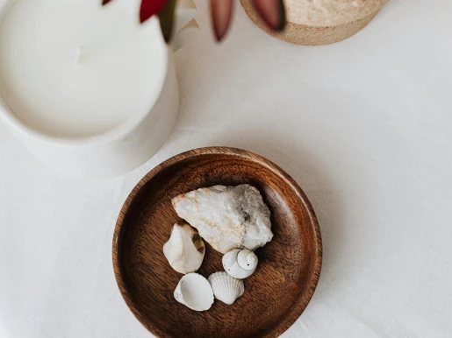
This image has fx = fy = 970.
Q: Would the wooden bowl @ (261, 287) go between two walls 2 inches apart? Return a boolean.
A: False
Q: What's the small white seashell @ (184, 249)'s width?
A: 1.0 inches.
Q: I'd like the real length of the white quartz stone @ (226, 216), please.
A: 2.4 inches.
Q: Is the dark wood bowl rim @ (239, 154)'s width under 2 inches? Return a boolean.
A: False
